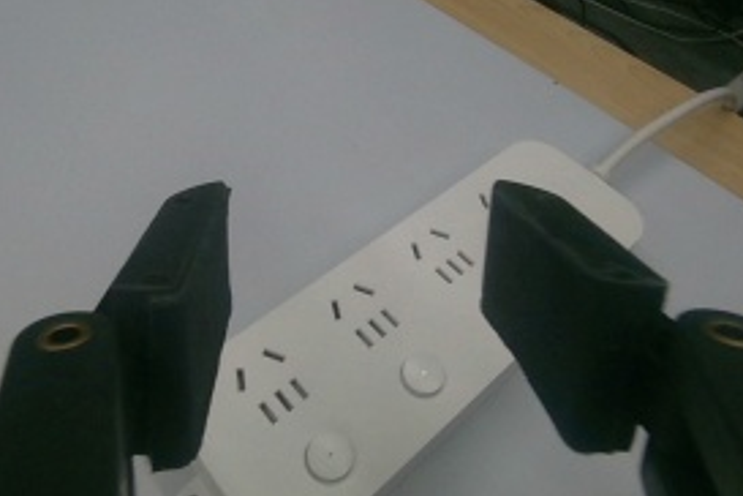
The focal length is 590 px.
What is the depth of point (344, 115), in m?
0.320
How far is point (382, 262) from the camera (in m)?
0.223
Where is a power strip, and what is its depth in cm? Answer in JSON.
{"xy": [398, 342], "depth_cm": 20.3}
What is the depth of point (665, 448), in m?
0.065
